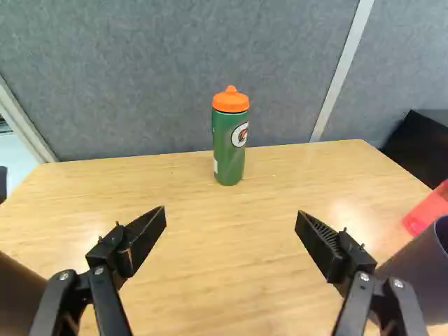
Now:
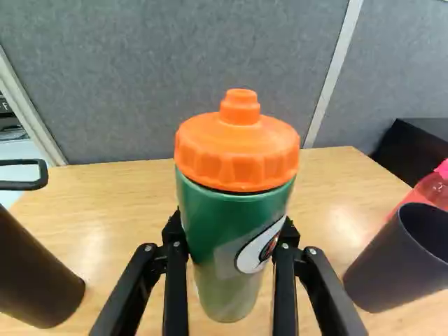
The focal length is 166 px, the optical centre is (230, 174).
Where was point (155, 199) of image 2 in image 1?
[150, 200]
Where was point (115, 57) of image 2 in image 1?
[102, 41]
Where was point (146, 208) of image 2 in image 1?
[141, 209]
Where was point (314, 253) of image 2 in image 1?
moved
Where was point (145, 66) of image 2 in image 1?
[136, 51]
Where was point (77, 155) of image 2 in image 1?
[66, 151]
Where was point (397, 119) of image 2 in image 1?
[411, 110]
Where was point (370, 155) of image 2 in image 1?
[381, 148]
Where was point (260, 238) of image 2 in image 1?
moved
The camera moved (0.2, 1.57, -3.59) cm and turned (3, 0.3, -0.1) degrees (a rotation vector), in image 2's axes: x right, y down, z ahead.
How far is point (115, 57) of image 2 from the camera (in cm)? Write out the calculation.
Same point in image 1: (102, 41)
Lens distortion: too large to triangulate
Estimated depth ≈ 39.1 cm
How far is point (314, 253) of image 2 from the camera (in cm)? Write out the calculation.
Same point in image 1: it moved, so can't triangulate
Estimated depth ≈ 11.9 cm
